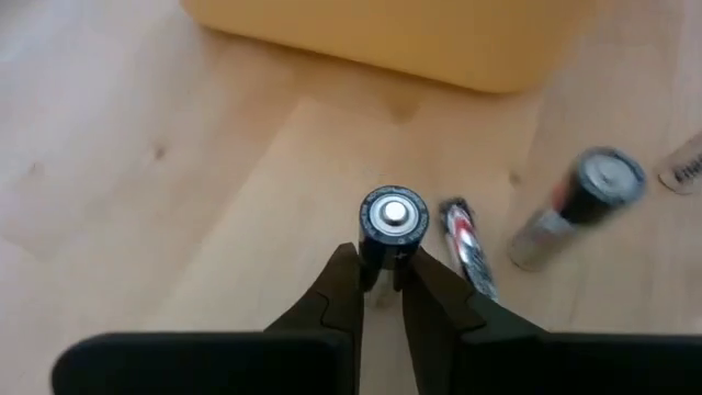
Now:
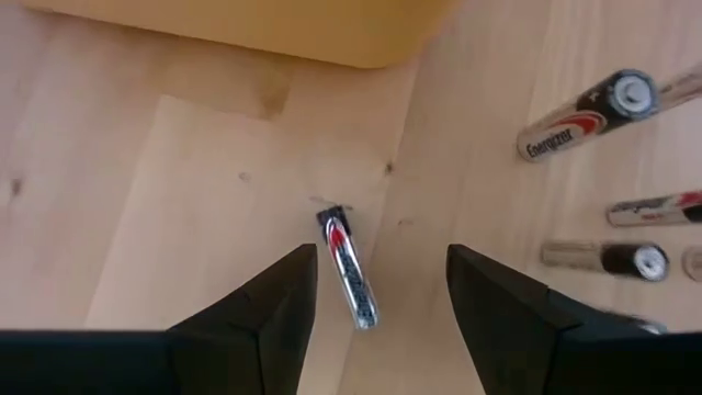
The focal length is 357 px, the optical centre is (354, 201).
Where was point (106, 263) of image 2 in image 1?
[218, 229]
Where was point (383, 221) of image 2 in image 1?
[510, 228]
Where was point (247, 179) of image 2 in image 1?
[369, 171]
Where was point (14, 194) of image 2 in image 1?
[156, 159]
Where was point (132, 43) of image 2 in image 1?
[285, 60]
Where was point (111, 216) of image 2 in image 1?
[234, 187]
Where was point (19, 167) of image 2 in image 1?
[168, 138]
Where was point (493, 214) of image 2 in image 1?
[639, 239]
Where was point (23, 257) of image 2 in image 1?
[146, 212]
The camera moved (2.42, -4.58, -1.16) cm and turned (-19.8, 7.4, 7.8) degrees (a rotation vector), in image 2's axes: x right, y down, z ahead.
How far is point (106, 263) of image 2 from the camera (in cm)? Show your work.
Match in image 1: (218, 229)
Lens distortion: small
Without the rotation = (218, 229) rotated by (19.8, -7.4, -7.8) degrees = (154, 125)
Shift in y = 125 - 263 = -138 px
Pixels from centre = 125 - 201 = -76 px
Depth = (focal length · move down - pixels from centre · move ahead) / shift = (357 · (-4.58) - (-76) · (-1.16)) / (-138) = (-1635.06 - 88.16) / (-138) = -1723.22 / (-138) = 12.5 cm
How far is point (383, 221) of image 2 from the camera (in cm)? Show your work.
Match in image 1: (510, 228)
Lens distortion: small
Without the rotation = (510, 228) rotated by (19.8, -7.4, -7.8) degrees = (457, 85)
Shift in y = 85 - 221 = -136 px
Pixels from centre = 85 - 201 = -116 px
Depth = (focal length · move down - pixels from centre · move ahead) / shift = (357 · (-4.58) - (-116) · (-1.16)) / (-136) = (-1635.06 - 134.56) / (-136) = -1769.62 / (-136) = 13.0 cm
